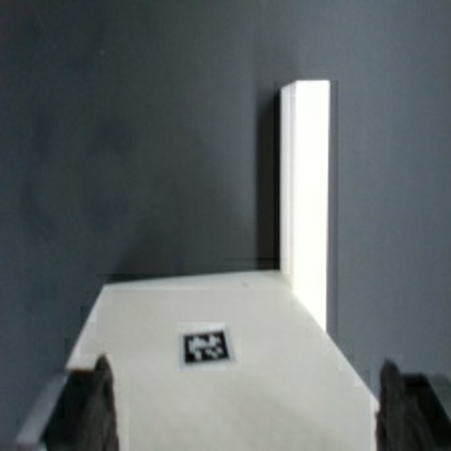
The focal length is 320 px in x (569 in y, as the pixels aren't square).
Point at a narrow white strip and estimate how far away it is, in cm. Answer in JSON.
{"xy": [307, 192], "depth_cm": 19.6}
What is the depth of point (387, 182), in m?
0.24
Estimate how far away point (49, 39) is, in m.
0.20
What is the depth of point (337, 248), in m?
0.23
